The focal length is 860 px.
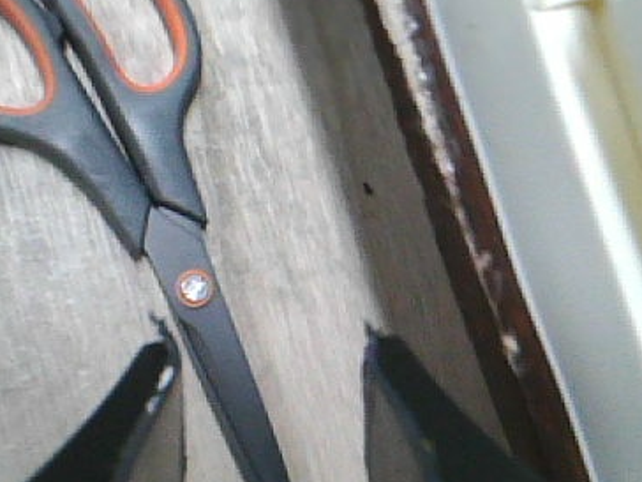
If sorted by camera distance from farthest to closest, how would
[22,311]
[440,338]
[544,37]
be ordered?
1. [440,338]
2. [22,311]
3. [544,37]

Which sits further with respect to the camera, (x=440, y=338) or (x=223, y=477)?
(x=440, y=338)

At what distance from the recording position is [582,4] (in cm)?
16.3

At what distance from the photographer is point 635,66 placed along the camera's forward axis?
153 millimetres

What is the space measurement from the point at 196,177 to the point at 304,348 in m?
0.06

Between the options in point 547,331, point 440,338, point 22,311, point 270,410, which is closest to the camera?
point 547,331

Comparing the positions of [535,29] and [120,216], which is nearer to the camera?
[535,29]

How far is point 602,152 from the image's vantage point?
0.540 feet

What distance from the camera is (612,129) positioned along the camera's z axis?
0.16 metres

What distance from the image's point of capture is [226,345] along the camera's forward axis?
237 millimetres

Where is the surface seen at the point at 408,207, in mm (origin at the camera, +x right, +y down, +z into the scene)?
(27, -10, 267)

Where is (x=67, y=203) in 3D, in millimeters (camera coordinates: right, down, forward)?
(-68, -10, 231)

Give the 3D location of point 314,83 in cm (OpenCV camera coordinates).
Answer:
(-0.2, -4.8, 26.1)

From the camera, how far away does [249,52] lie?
255 mm

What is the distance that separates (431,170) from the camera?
19.1 cm

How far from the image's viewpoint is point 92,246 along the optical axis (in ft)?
0.76

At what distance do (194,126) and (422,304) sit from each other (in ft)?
0.28

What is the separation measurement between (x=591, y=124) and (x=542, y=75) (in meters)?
0.01

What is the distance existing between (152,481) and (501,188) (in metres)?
0.11

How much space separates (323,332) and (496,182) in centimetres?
8.5

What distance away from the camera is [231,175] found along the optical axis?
248 millimetres

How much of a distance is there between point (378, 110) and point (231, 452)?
0.361ft

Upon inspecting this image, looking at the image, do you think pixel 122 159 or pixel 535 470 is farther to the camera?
pixel 122 159
